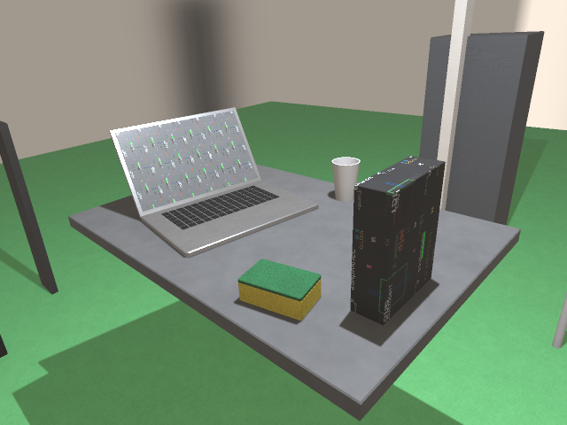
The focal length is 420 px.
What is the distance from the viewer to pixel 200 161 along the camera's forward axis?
105.6 centimetres

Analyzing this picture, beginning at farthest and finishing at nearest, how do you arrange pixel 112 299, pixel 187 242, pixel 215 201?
pixel 112 299 → pixel 215 201 → pixel 187 242

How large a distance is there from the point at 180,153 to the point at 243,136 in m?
0.192

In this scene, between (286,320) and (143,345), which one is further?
(143,345)

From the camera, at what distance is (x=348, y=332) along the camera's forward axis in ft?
1.931

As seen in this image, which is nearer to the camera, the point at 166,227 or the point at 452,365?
the point at 166,227

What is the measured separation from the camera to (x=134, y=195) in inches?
37.39

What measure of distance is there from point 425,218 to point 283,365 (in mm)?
290

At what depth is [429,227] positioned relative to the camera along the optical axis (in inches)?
25.17

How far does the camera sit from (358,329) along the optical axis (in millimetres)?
593

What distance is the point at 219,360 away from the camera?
157.3 centimetres

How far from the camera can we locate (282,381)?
147.7cm

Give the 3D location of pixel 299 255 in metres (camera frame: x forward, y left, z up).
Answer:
(0.787, -0.030, -0.080)

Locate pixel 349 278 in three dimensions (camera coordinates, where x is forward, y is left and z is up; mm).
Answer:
(712, -110, -111)

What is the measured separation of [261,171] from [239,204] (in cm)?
28.1

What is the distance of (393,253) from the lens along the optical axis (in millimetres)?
564

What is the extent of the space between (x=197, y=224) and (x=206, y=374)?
838mm
